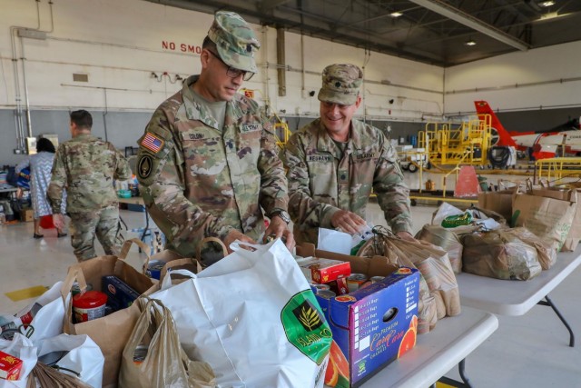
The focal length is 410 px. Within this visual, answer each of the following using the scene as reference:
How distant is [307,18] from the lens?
13883 mm

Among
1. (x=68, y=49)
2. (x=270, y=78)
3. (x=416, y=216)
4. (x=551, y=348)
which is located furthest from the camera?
(x=270, y=78)

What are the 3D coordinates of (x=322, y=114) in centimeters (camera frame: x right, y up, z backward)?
(17, 42, -219)

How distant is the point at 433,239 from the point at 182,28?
10834mm

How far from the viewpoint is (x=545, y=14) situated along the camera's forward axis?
15.0 m

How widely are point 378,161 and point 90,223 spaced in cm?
291

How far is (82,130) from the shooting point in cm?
387

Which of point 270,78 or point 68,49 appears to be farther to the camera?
point 270,78

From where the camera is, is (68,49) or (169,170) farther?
(68,49)

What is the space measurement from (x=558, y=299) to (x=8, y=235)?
7637mm

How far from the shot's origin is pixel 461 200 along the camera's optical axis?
7.61 meters

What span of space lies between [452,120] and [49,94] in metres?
17.0

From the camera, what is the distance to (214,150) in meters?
1.69

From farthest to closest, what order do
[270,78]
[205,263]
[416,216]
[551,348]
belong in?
1. [270,78]
2. [416,216]
3. [551,348]
4. [205,263]

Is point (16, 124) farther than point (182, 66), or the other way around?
point (182, 66)

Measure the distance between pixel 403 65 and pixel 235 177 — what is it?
60.2ft

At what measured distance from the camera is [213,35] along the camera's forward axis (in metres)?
1.51

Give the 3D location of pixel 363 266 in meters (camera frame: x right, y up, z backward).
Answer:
(0.21, -0.21, -1.20)

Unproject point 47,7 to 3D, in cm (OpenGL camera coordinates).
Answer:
(-508, 390, -867)

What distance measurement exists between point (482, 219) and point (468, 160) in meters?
11.0

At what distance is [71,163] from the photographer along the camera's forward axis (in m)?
3.83

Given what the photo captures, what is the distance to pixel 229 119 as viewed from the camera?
1.73 metres

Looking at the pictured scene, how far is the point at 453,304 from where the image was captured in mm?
1271
